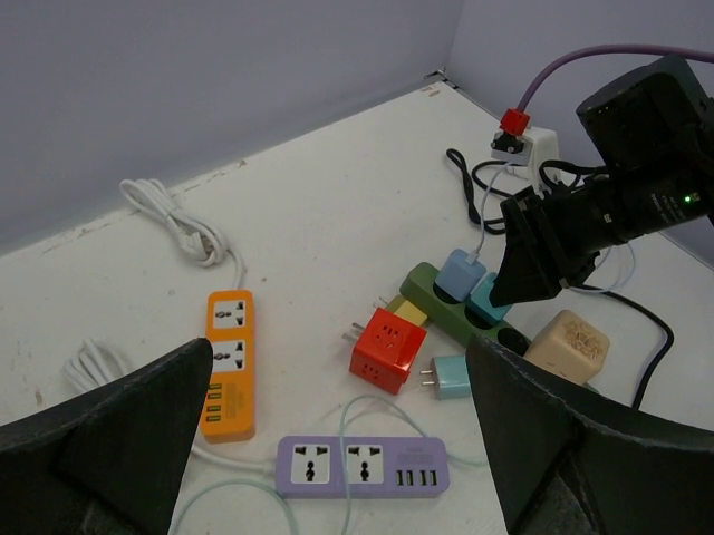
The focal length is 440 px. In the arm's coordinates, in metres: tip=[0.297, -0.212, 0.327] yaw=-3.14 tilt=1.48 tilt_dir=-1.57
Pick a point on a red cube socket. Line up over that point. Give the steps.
Red cube socket: pixel (387, 346)
Spot straight below the gripper: (324, 499)
Gap right in the picture ~ 0.056 m
Gap up in the picture ~ 0.133 m
Picture right, in the arm's axes = (cos(yaw), sin(yaw)) = (cos(-3.14), sin(-3.14)) = (-1.000, -0.002)
Picture up, in the arm's axes = (-sin(yaw), cos(yaw)) = (0.002, -1.000)
Move = gap right * picture right + gap up * picture up = 0.056 * (-1.000, -0.002) + 0.133 * (0.002, -1.000) = (-0.056, -0.133) m
Target = tip + move = (0.297, -0.212) + (-0.056, -0.133) = (0.241, -0.345) m
Distance to move = sqrt((-0.056)**2 + (-0.133)**2) = 0.144 m
Lined up already (within 0.02 m)? 0.144 >= 0.02, so no
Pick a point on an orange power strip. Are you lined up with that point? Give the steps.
Orange power strip: pixel (229, 409)
Spot straight below the gripper: (324, 499)
Gap right in the picture ~ -0.094 m
Gap up in the picture ~ 0.072 m
Picture right, in the arm's axes = (cos(yaw), sin(yaw)) = (cos(-3.14), sin(-3.14)) = (-1.000, -0.002)
Picture up, in the arm's axes = (-sin(yaw), cos(yaw)) = (0.002, -1.000)
Move = gap right * picture right + gap up * picture up = -0.094 * (-1.000, -0.002) + 0.072 * (0.002, -1.000) = (0.094, -0.072) m
Target = tip + move = (0.297, -0.212) + (0.094, -0.072) = (0.391, -0.284) m
Distance to move = sqrt(0.094**2 + (-0.072)**2) = 0.118 m
Lined up (within 0.02 m)? 0.118 >= 0.02, so no
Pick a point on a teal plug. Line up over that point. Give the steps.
Teal plug: pixel (450, 372)
Spot straight below the gripper: (324, 499)
Gap right in the picture ~ 0.127 m
Gap up in the picture ~ 0.121 m
Picture right, in the arm's axes = (cos(yaw), sin(yaw)) = (cos(-3.14), sin(-3.14)) = (-1.000, -0.002)
Picture up, in the arm's axes = (-sin(yaw), cos(yaw)) = (0.002, -1.000)
Move = gap right * picture right + gap up * picture up = 0.127 * (-1.000, -0.002) + 0.121 * (0.002, -1.000) = (-0.127, -0.121) m
Target = tip + move = (0.297, -0.212) + (-0.127, -0.121) = (0.170, -0.333) m
Distance to move = sqrt((-0.127)**2 + (-0.121)**2) = 0.175 m
Lined up already (within 0.02 m)? 0.175 >= 0.02, so no
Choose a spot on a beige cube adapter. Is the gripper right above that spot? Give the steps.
Beige cube adapter: pixel (569, 348)
Spot straight below the gripper: (324, 499)
Gap right in the picture ~ 0.224 m
Gap up in the picture ~ 0.117 m
Picture right, in the arm's axes = (cos(yaw), sin(yaw)) = (cos(-3.14), sin(-3.14)) = (-1.000, -0.002)
Picture up, in the arm's axes = (-sin(yaw), cos(yaw)) = (0.002, -1.000)
Move = gap right * picture right + gap up * picture up = 0.224 * (-1.000, -0.002) + 0.117 * (0.002, -1.000) = (-0.224, -0.117) m
Target = tip + move = (0.297, -0.212) + (-0.224, -0.117) = (0.073, -0.329) m
Distance to move = sqrt((-0.224)**2 + (-0.117)**2) = 0.253 m
Lined up (within 0.02 m)? 0.253 >= 0.02, so no
